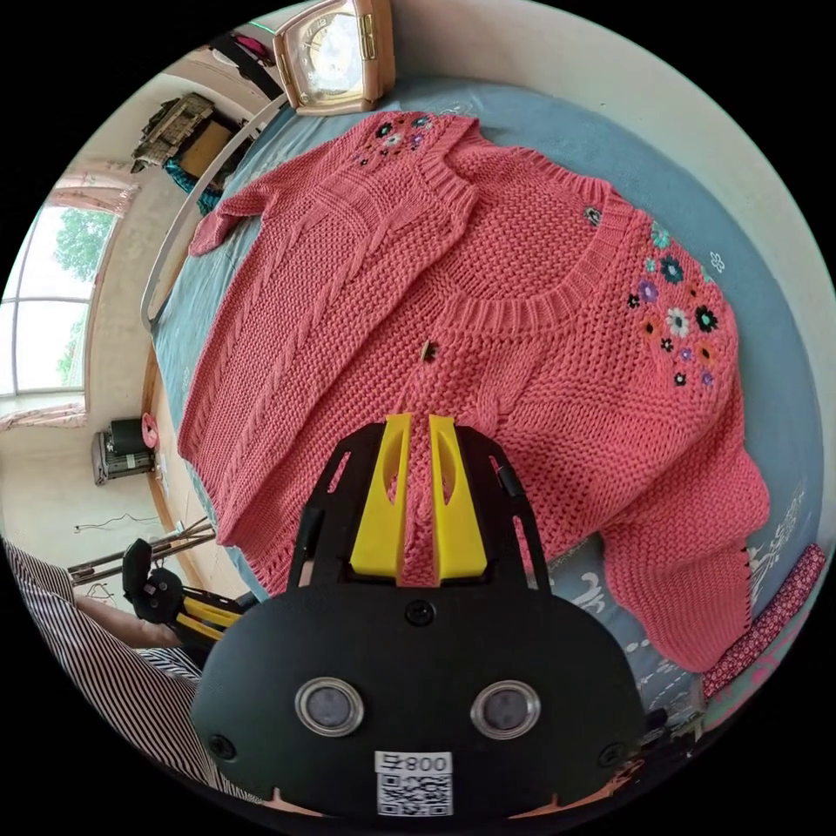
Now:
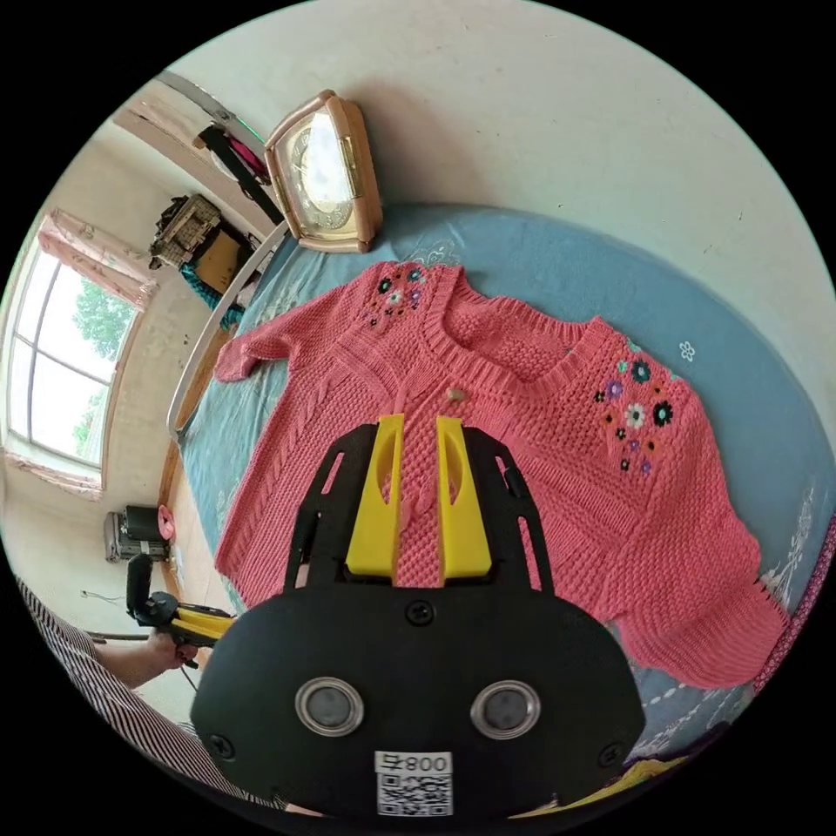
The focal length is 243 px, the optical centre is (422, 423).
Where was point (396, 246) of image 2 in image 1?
[405, 104]
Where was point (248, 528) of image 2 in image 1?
[207, 400]
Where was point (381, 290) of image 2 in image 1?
[379, 134]
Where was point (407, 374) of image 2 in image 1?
[394, 207]
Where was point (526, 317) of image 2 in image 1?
[543, 167]
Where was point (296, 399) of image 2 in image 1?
[266, 248]
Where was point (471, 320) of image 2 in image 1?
[478, 158]
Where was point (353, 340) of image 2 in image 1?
[337, 180]
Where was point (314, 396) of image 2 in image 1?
[285, 241]
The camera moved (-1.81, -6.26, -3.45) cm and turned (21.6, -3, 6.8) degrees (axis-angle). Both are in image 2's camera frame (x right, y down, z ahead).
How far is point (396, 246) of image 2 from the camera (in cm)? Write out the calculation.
Same point in image 1: (405, 104)
Lens distortion: too large to triangulate
Depth by eye ~ 35.1 cm
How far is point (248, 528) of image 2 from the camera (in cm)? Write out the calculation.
Same point in image 1: (207, 400)
Lens distortion: too large to triangulate
Depth by eye ~ 32.0 cm
